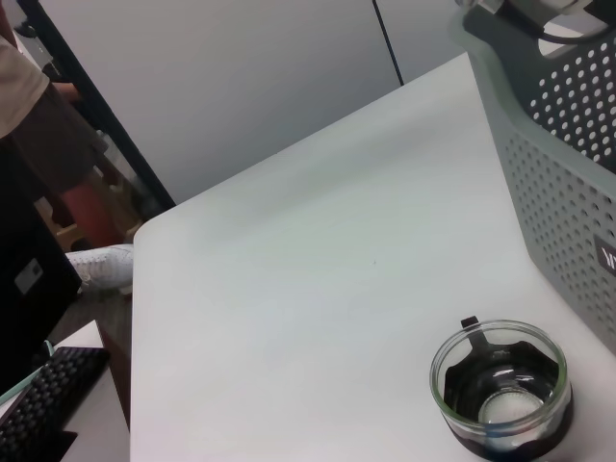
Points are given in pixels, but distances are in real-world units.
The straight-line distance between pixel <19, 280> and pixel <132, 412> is 438 millimeters.
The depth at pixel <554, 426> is 320 millimeters.
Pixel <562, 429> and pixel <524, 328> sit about 60 millimeters from each other.
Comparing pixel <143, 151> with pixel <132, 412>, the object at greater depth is pixel <143, 151>.
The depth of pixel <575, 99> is 423 millimeters.
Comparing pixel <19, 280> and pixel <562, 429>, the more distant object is pixel <19, 280>.
